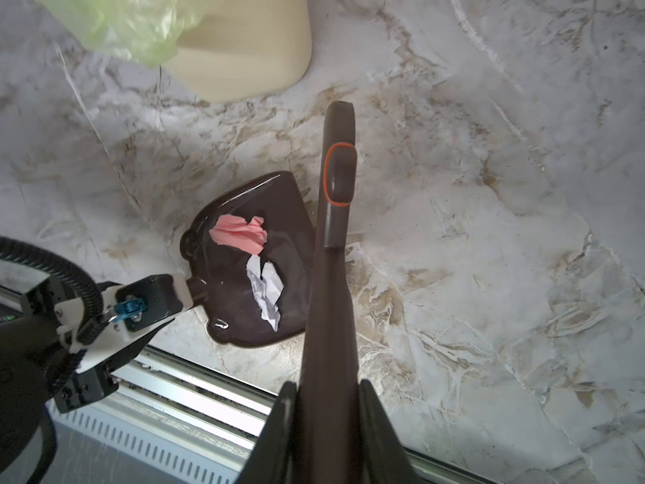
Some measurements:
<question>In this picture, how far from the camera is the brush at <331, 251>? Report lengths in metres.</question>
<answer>About 0.151 m from the camera.</answer>
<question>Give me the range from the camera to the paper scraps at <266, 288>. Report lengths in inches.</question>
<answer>12.3 in from the camera.</answer>
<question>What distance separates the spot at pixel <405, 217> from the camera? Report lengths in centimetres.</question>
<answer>The spot at pixel <405, 217> sits about 35.1 cm away.</answer>
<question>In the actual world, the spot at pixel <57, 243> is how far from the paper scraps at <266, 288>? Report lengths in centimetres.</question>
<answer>About 35.8 cm apart.</answer>
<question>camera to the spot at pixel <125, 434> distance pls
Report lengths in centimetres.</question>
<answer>About 38.7 cm.</answer>
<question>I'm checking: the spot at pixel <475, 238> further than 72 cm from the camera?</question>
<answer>No</answer>
